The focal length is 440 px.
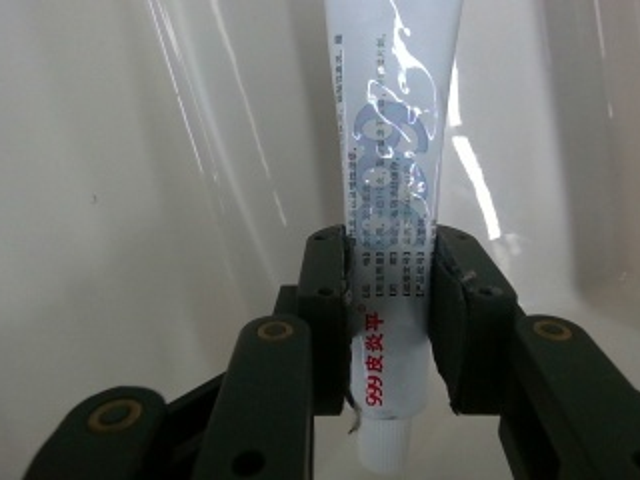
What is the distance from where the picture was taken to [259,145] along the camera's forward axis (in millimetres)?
165

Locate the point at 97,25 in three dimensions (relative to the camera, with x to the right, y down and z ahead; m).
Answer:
(-0.076, -0.074, 0.155)

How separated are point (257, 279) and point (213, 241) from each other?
23mm

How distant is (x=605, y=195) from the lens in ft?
0.505

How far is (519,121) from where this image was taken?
153 mm

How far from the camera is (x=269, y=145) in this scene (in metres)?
0.164

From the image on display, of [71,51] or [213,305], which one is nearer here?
[71,51]

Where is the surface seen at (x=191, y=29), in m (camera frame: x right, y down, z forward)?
(-0.046, -0.075, 0.158)

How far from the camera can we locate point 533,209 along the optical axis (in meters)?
0.158

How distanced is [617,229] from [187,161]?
16.5 cm

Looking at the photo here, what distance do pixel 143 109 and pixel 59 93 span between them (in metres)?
0.026

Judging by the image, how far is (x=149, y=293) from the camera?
6.68 inches

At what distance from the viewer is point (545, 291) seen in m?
0.164

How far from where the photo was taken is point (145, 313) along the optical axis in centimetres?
17.0

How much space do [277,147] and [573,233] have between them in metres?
0.117

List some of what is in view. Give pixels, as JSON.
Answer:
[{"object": "white ointment tube", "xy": [391, 151]}]
